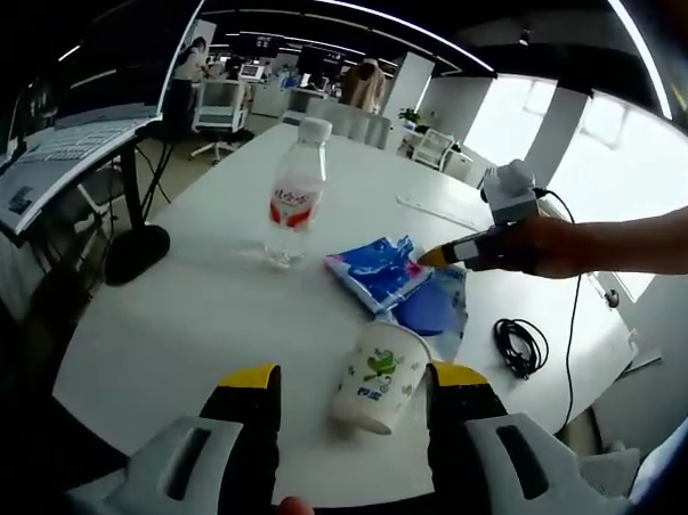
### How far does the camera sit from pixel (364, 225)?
approximately 43.3 cm

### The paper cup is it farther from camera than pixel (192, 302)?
no

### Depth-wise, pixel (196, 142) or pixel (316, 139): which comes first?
pixel (316, 139)

